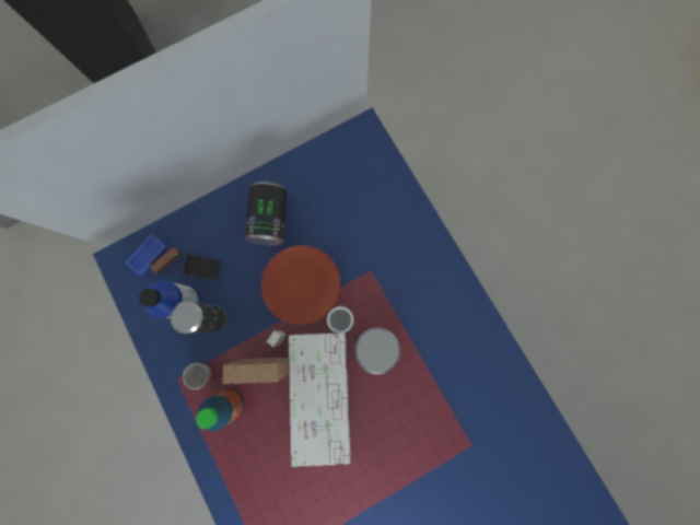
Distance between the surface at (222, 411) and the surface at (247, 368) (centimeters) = 8.9
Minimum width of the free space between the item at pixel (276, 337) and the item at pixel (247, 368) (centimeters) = 2.4
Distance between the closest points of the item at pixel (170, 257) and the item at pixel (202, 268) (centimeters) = 1.5
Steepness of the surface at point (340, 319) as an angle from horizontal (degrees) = 0
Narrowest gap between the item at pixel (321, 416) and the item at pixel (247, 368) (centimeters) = 0.9
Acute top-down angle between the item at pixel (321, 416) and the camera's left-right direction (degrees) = 87
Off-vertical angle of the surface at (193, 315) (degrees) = 88
